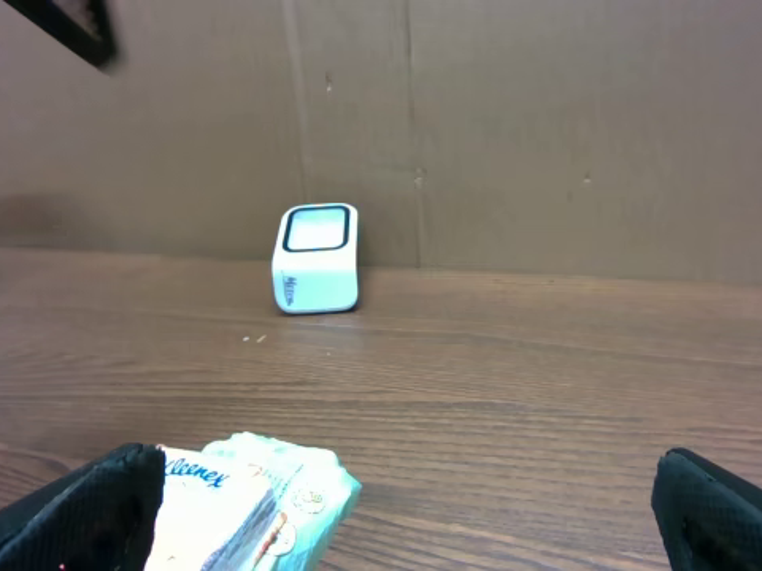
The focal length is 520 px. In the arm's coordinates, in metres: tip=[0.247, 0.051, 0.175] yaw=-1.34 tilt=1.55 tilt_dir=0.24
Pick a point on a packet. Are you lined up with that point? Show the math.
Packet: at (248, 500)
Spot straight below the gripper: below the picture
Error right in the picture: about -0.056 m
Error up in the picture: about 0.049 m
Picture right, in the arm's axes = (cos(yaw), sin(yaw)) = (cos(-1.34), sin(-1.34)) = (0.229, -0.973)
Picture up, in the arm's axes = (-sin(yaw), cos(yaw)) = (0.973, 0.229)
Move = error right * picture right + error up * picture up = -0.056 * (0.229, -0.973) + 0.049 * (0.973, 0.229) = (0.035, 0.066) m
Goal = tip + move = (0.247, 0.051) + (0.035, 0.066) = (0.282, 0.117) m
Distance to move = sqrt(0.035^2 + 0.066^2) = 0.075 m
Lined up (within 0.02 m)? 0.075 >= 0.02, so no
